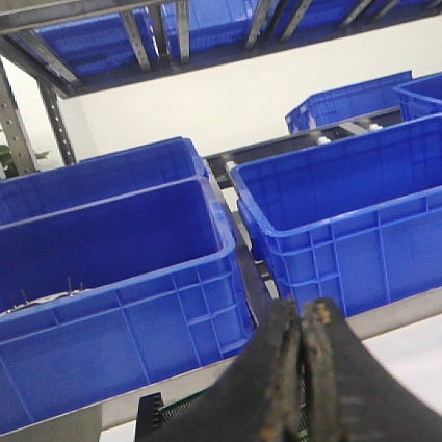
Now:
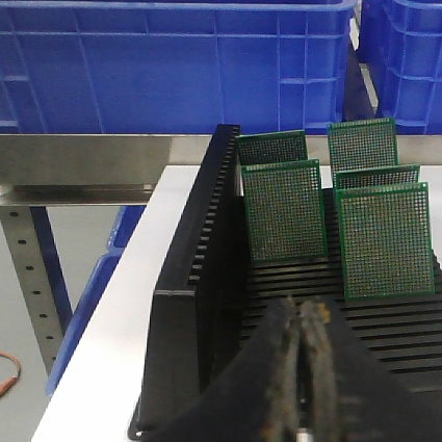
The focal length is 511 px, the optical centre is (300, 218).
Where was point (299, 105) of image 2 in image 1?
[211, 335]
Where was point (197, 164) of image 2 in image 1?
[132, 420]
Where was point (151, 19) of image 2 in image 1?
[59, 313]
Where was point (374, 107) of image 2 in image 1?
hidden
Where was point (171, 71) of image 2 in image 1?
[87, 347]
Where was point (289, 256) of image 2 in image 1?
out of view
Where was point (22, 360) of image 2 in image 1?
out of view
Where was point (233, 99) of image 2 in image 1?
[150, 351]
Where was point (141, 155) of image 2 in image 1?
[75, 430]
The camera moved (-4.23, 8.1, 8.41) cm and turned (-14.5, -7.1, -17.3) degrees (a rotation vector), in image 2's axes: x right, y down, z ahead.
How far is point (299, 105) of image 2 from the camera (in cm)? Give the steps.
Match in image 1: (211, 335)
Lens distortion: small
Without the rotation = (211, 335) rotated by (14.5, 7.1, 17.3) degrees = (265, 184)
Disparity in y = 184 − 105 = 79 px
Pixels from centre = 184 − 218 = -34 px
Depth = (focal length × move down − pixels from centre × move ahead) / disparity = (511 × 8.1 − (-34) × 8.41) / 79 = (4139.1 − (-285.94)) / 79 = 4425.04 / 79 = 56.0 cm
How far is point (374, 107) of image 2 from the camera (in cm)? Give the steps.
Match in image 1: hidden, so can't triangulate
Depth ≈ 62.7 cm
